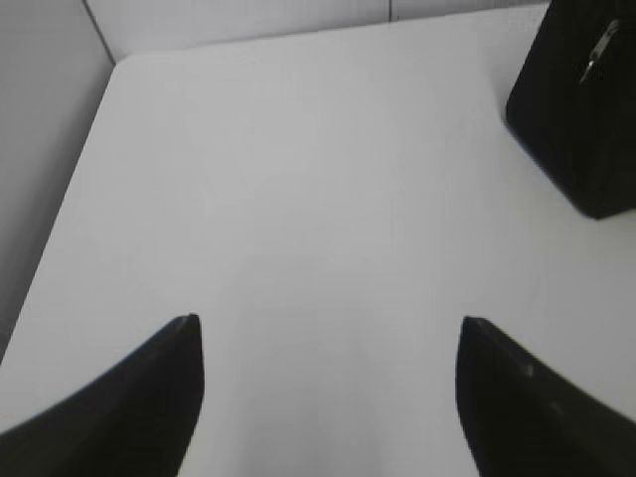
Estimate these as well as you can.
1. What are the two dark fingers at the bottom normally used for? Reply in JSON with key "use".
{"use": "gripping objects"}
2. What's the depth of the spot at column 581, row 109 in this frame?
approx. 0.353 m
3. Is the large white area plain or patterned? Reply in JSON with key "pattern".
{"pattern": "plain"}
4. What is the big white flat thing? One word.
Table
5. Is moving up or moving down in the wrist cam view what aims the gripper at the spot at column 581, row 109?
up
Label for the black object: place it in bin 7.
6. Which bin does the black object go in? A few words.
Bin 7
